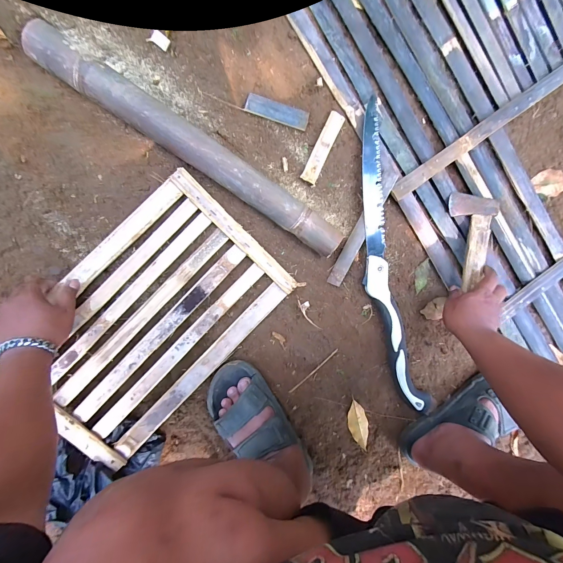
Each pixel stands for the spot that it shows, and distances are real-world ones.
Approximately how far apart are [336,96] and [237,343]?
483mm

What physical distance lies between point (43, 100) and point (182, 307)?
1.342 feet

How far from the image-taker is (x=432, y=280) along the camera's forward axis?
1.815ft

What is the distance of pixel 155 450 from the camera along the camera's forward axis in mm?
501

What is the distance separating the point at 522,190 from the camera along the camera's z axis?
54.8 cm

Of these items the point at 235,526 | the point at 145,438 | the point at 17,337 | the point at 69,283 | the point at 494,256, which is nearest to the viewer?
the point at 235,526

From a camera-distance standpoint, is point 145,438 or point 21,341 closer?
point 21,341

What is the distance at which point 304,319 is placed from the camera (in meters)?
0.535

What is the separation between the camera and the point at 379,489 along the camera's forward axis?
23.26 inches

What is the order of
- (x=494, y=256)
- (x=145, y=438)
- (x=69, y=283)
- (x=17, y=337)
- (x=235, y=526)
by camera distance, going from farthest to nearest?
1. (x=494, y=256)
2. (x=145, y=438)
3. (x=69, y=283)
4. (x=17, y=337)
5. (x=235, y=526)

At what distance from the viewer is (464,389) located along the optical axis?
573mm

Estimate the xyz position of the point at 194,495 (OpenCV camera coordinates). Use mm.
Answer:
(-67, 165, 211)

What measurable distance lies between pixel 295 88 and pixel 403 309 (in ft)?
1.517

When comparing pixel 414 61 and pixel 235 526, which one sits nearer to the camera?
pixel 235 526

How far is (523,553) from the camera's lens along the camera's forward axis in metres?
0.160

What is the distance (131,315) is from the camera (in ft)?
1.593

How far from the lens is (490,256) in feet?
1.810

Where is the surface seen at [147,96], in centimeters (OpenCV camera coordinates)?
(-21.0, -29.1, 43.2)

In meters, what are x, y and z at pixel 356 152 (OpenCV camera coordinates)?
(0.140, -0.241, 0.512)

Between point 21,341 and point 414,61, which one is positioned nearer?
point 21,341

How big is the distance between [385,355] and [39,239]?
677 millimetres

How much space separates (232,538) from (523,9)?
0.896 meters

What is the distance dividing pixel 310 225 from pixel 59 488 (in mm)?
603
